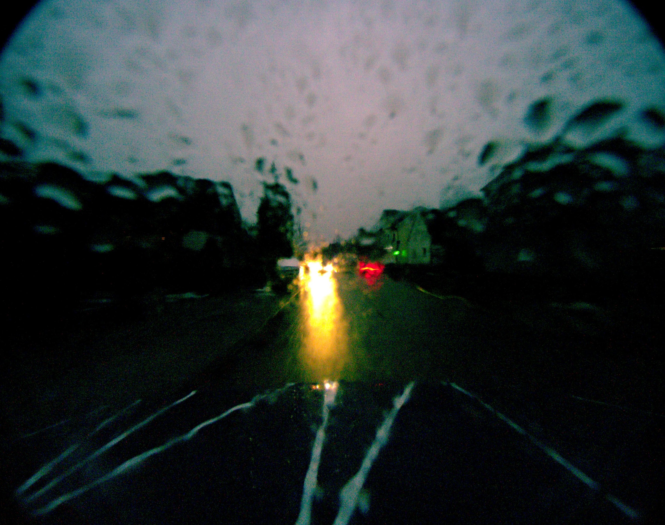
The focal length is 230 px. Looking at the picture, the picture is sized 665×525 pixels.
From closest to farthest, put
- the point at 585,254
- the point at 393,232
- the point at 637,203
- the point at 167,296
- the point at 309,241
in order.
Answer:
1. the point at 167,296
2. the point at 637,203
3. the point at 585,254
4. the point at 309,241
5. the point at 393,232

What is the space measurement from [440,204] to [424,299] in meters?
11.0

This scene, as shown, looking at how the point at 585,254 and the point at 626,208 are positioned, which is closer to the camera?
the point at 626,208

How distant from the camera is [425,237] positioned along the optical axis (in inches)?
1434

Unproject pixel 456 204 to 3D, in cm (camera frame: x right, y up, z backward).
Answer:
(932, 457, -1773)

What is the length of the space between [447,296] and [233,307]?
9.03 meters

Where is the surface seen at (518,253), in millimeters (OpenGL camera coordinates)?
(15325, 948, -19359)

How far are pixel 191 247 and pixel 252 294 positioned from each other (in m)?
6.33

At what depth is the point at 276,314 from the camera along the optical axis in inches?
301

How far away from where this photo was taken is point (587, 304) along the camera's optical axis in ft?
25.0

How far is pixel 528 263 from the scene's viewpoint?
60.7 ft

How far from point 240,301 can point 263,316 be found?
3.17 m

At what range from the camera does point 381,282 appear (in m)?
18.2

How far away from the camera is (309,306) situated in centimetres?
911

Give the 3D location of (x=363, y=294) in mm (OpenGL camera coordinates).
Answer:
(1467, -1469, -11596)

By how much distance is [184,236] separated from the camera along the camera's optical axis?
1376cm

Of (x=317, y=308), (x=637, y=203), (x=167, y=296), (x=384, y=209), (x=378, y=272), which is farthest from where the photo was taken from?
(x=384, y=209)

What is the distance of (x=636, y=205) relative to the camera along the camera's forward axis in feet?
41.8

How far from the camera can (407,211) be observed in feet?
173

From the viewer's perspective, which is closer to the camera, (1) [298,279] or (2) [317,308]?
(2) [317,308]

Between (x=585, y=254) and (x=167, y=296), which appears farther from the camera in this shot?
(x=585, y=254)

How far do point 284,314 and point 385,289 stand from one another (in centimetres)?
810

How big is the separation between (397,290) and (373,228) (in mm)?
26253
